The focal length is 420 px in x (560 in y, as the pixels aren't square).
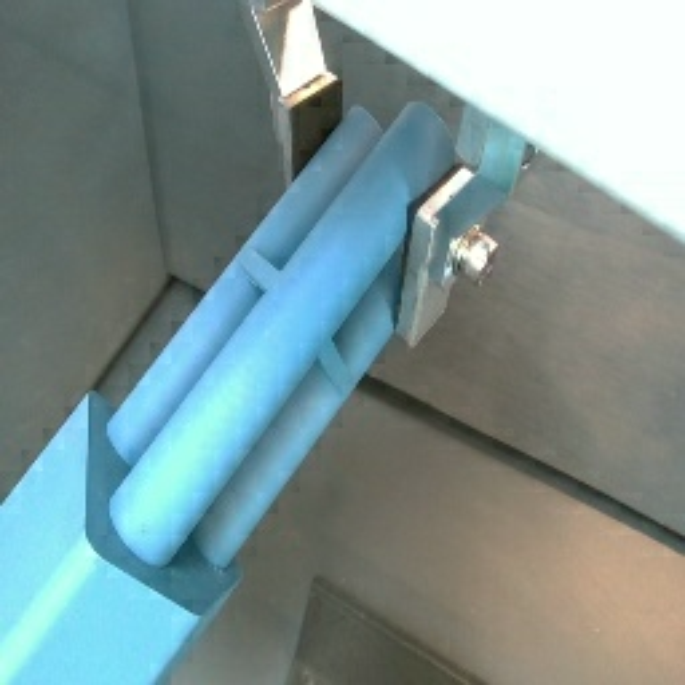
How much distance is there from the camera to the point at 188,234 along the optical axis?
0.354 m

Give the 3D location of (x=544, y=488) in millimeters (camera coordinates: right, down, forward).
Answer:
(144, 74, 285)

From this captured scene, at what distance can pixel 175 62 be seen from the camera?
0.344 metres

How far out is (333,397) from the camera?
0.138 meters

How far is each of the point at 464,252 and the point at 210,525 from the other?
0.334 feet

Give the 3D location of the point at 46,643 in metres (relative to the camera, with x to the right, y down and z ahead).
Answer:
(-0.068, 0.053, 0.099)

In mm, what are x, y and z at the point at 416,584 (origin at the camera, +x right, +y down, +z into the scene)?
(50, 111, 258)

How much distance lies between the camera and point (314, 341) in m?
0.118

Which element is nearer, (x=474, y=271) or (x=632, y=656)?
(x=474, y=271)

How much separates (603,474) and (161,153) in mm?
382

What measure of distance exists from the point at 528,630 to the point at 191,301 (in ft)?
1.009

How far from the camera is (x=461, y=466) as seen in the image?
0.293m

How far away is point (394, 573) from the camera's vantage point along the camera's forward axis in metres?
0.261

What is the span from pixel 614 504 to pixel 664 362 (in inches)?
3.04

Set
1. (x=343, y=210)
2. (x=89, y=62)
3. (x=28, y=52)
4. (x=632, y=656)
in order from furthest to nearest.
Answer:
(x=89, y=62) → (x=28, y=52) → (x=632, y=656) → (x=343, y=210)

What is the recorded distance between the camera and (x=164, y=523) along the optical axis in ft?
0.361

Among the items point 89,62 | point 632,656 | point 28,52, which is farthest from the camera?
point 89,62

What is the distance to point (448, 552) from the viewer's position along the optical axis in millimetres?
267

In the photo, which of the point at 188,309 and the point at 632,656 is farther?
the point at 188,309

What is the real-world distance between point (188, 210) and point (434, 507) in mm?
263

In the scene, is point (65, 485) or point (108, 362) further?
point (108, 362)

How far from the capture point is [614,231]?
261 mm

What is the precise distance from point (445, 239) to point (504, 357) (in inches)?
7.42
